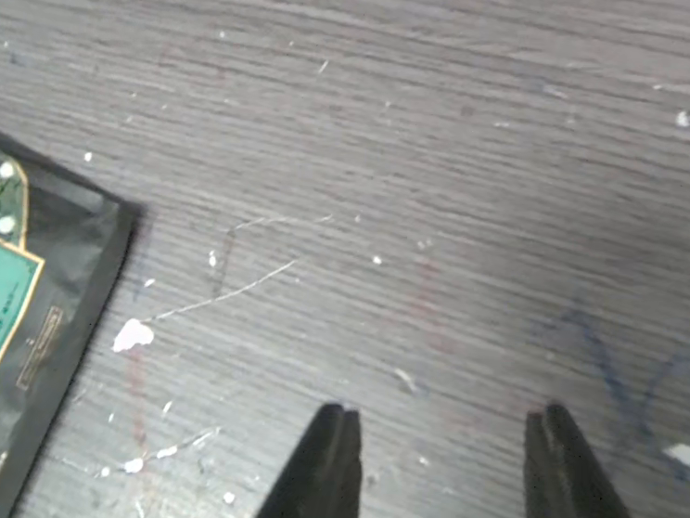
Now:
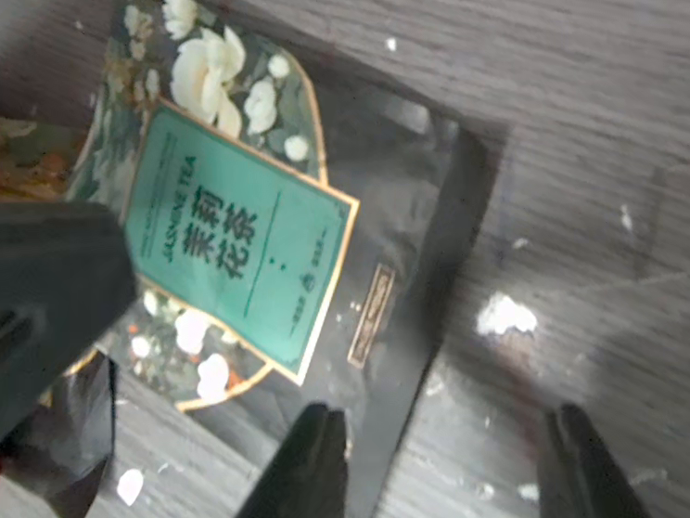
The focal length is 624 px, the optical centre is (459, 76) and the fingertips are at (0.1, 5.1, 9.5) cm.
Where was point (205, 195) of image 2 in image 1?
out of view
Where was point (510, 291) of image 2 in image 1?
[139, 317]
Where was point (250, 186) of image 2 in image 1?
out of view
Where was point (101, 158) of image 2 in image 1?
out of view
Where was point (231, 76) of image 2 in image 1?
out of view
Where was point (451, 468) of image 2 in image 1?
[80, 460]
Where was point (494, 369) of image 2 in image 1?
[121, 376]
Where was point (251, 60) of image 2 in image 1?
out of view
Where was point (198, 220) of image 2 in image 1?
out of view
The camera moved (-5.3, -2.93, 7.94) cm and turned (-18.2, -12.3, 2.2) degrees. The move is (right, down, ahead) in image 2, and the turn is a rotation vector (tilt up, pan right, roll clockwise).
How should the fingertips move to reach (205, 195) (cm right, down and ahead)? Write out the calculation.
Same point in image 1: out of view, so can't triangulate
Depth by eye ≈ 12.4 cm
Right of the camera ≈ -5.0 cm
Down from the camera ≈ 2.2 cm
From the fingertips = (right, down, depth) − fingertips = (-5.0, 2.2, 12.4) − (0.1, 5.1, 9.5) = (-5.1, -2.9, 2.9) cm
Would closing now pinch that exact spot? no
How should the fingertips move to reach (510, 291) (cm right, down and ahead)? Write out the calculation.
Same point in image 1: (139, 317)
Lens distortion: small
Without the rotation = (139, 317) rotated by (18.2, 12.3, -2.2) degrees = (313, 106)
Parallax in x = 313 − 510 = -197 px
Pixels from centre = 313 − 459 = -146 px
Depth = (focal length × move right − pixels from centre × move ahead) / parallax = (624 × (-5.3) − (-146) × 7.94) / (-197) = (-3307.2 − (-1159.24)) / (-197) = -2147.96 / (-197) = 10.9 cm
Right of the camera ≈ 0.9 cm
Down from the camera ≈ 3.5 cm
From the fingertips = (right, down, depth) − fingertips = (0.9, 3.5, 10.9) − (0.1, 5.1, 9.5) = (0.8, -1.6, 1.4) cm
Would closing now pinch that exact spot? no
